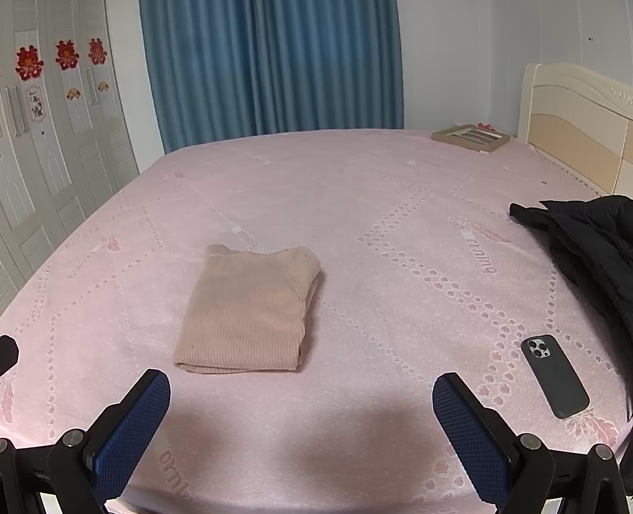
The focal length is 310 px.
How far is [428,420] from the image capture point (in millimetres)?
320

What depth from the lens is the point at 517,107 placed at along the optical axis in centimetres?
166.5

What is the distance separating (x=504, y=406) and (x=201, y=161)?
1.43 metres

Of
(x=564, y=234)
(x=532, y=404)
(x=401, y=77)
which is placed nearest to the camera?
(x=532, y=404)

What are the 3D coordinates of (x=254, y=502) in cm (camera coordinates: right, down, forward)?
(-6.4, 26.1, 24.9)

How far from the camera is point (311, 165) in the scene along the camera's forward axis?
1120mm

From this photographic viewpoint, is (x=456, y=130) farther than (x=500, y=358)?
Yes

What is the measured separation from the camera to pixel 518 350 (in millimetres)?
392

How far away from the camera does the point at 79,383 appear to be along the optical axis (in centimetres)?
36.8

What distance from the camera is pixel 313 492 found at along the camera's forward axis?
258 millimetres

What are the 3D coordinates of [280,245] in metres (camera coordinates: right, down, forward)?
(-0.077, -0.024, 0.669)

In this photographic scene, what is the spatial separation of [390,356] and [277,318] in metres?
0.17

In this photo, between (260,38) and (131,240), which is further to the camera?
(260,38)

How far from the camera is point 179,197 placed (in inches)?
38.47

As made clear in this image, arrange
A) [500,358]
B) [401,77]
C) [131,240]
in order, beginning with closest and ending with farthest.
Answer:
1. [500,358]
2. [131,240]
3. [401,77]

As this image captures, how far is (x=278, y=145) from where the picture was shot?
143.1cm

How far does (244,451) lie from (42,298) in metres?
0.70

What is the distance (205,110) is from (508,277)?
7.567ft

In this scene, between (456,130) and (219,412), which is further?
(456,130)

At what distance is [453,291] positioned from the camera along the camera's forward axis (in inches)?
20.34

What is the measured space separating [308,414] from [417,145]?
4.337ft

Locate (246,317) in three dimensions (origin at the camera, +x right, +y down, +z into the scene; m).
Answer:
(-0.096, 0.083, 0.414)

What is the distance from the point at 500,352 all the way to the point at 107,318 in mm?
700
